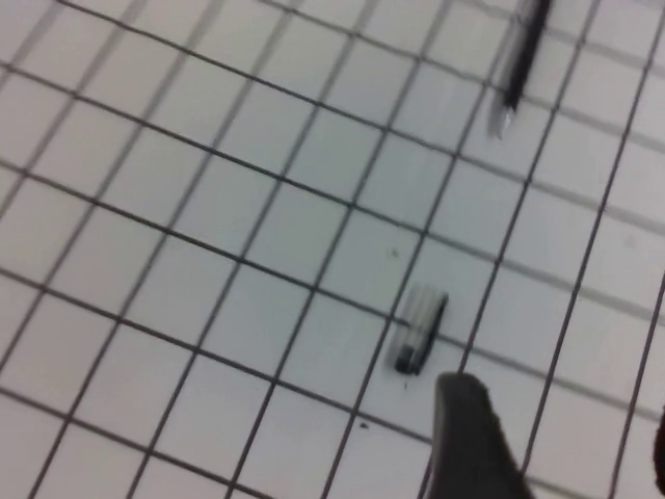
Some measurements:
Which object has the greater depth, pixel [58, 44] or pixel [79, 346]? pixel [58, 44]
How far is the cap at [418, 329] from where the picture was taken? 32.5 centimetres
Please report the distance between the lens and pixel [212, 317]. 33.0 centimetres
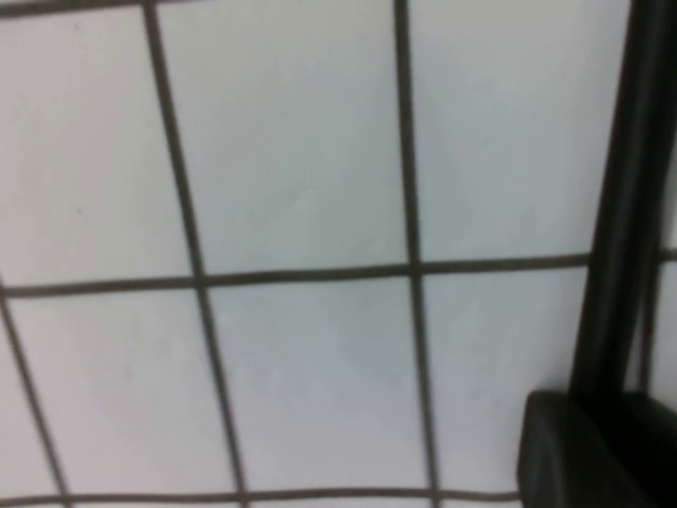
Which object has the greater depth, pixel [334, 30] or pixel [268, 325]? pixel [268, 325]
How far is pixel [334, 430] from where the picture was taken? 14.7 centimetres
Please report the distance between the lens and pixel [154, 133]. 12.7 centimetres
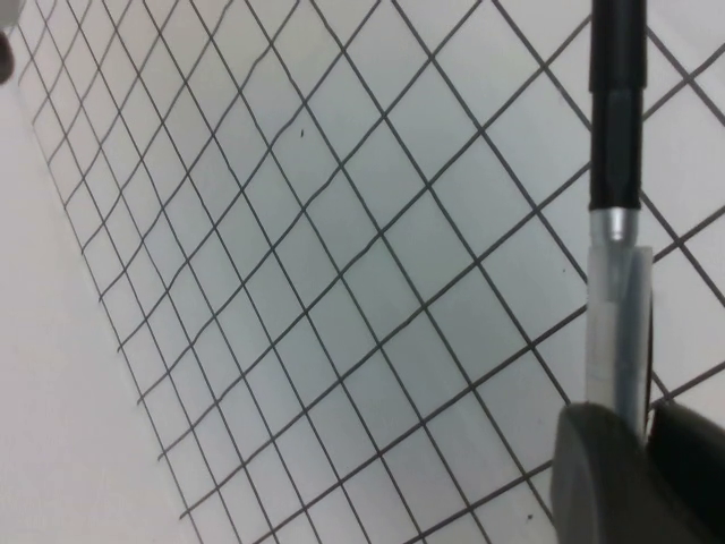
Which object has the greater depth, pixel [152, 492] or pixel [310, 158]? pixel [152, 492]
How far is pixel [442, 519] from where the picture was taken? 41.2 centimetres
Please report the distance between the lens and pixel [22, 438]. 55.9 centimetres
